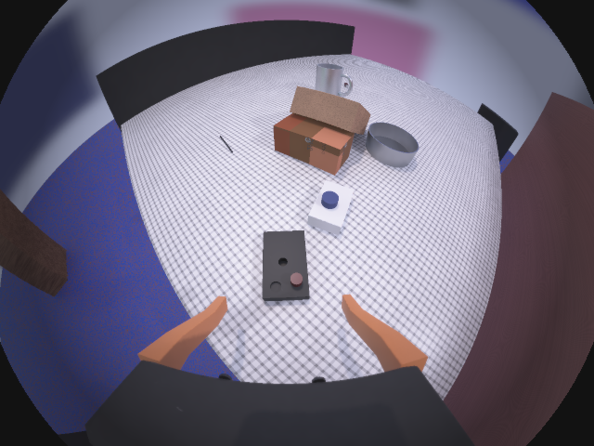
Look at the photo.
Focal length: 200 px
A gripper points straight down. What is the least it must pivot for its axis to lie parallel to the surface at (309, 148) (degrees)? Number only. 0
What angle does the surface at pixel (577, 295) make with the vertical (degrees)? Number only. 0
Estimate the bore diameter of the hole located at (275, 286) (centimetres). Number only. 1.2
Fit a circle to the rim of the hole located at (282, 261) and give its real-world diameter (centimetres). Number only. 1.0
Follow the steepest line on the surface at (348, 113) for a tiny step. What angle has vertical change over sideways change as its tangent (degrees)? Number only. 62
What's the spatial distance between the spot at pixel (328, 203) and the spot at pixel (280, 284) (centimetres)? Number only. 10.8
